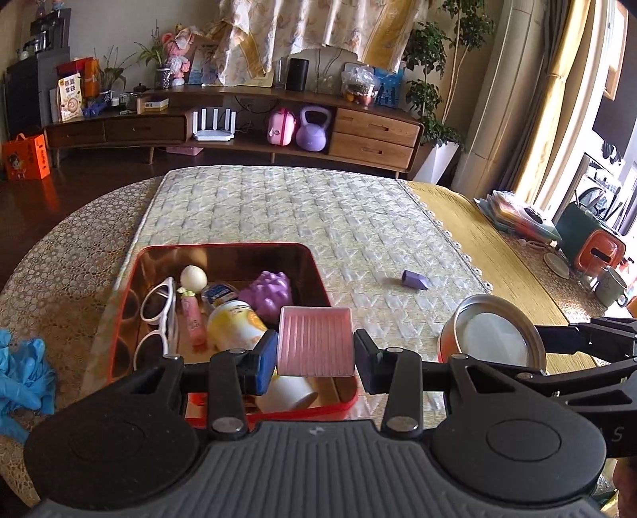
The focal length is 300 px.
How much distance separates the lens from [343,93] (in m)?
1.596

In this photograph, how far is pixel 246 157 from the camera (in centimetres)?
175.5

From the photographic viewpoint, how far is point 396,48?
136.2 centimetres

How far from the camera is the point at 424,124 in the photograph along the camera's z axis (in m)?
1.575

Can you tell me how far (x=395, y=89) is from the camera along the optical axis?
1.651 meters

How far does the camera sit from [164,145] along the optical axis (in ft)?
4.940

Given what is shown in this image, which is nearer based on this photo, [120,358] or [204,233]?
[120,358]

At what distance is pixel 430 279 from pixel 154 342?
1.190 feet

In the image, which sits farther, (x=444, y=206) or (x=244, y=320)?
(x=444, y=206)

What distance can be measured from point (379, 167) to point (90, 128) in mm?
1862

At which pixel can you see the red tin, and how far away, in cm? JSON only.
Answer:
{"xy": [149, 255], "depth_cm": 27.5}

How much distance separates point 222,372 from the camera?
8.2 centimetres

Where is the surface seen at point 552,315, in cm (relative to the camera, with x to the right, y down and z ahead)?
(41.9, 8.7, 39.8)

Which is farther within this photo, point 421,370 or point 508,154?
point 508,154

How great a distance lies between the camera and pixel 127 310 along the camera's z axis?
22.5 cm

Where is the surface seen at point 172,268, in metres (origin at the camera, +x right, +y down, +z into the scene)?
(-0.154, 0.003, 0.297)

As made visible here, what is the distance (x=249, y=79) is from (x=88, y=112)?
1109mm

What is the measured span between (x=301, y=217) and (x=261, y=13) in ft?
5.207
